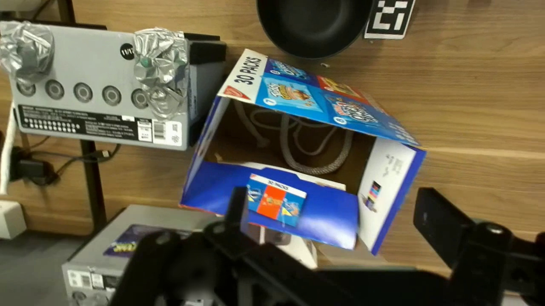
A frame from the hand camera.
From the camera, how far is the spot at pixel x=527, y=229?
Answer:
Around 62.2 centimeters.
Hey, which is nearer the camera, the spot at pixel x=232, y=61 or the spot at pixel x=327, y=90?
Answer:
The spot at pixel x=327, y=90, by the look of it.
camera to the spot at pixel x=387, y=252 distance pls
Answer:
Approximately 66.9 centimeters.
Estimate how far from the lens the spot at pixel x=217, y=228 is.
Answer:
Close to 11.4 centimeters.
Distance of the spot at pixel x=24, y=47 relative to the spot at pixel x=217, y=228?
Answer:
About 39.5 centimeters, straight-line.
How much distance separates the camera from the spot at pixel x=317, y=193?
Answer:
Its depth is about 41.9 centimeters.
